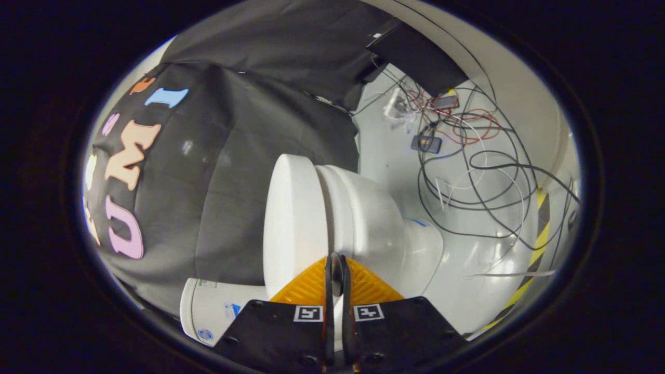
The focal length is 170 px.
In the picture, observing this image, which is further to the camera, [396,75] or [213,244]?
[396,75]

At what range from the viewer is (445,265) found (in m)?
0.325

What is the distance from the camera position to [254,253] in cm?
62.4

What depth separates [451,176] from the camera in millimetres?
388

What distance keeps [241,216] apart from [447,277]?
748mm

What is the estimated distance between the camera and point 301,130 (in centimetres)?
79.7

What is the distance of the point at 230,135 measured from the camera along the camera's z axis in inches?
24.35

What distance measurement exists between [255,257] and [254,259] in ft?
0.040

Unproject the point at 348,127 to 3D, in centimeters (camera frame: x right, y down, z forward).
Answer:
(8.0, -47.6, 98.3)

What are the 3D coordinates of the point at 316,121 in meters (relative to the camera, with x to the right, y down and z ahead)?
(-0.103, -0.454, 0.856)

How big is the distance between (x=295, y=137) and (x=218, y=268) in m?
0.781

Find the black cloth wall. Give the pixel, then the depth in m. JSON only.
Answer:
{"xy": [234, 156], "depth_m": 0.624}

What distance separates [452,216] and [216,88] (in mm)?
1172

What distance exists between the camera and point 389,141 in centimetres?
68.5

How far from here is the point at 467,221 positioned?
1.033 ft

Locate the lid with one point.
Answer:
(291, 218)

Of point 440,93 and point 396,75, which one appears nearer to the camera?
point 440,93

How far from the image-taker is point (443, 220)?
0.386 meters

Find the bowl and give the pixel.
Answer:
(374, 218)

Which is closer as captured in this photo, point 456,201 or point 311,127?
point 456,201
